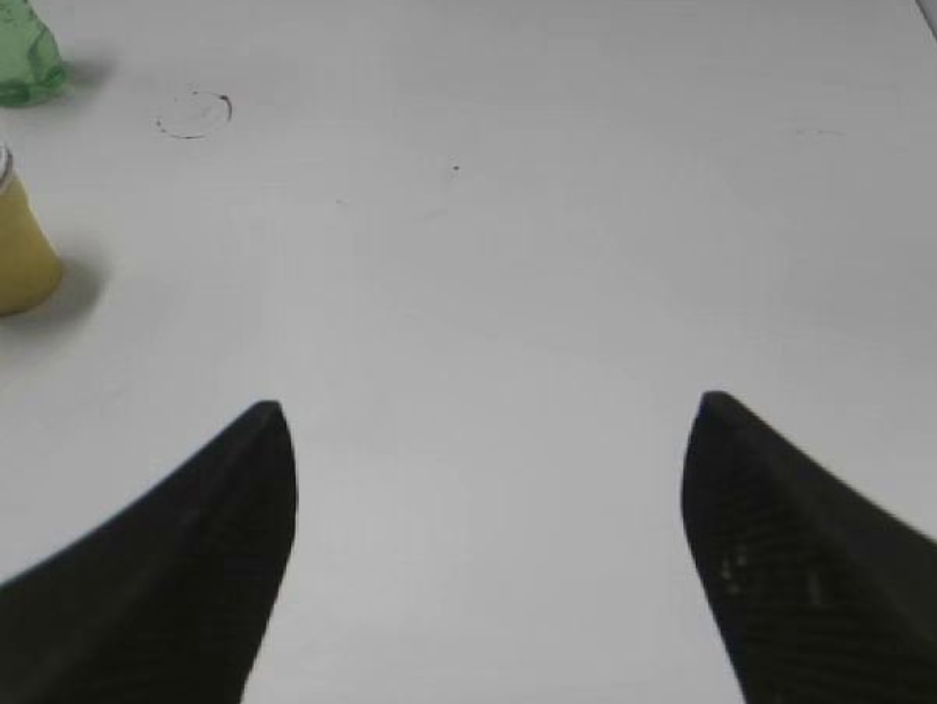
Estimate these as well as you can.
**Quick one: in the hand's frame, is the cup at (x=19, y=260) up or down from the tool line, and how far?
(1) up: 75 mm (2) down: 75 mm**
2

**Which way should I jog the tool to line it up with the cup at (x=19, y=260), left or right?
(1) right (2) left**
2

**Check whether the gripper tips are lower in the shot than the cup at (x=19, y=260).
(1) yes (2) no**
1

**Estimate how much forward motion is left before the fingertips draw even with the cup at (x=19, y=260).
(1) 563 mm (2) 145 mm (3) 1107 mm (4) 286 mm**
4

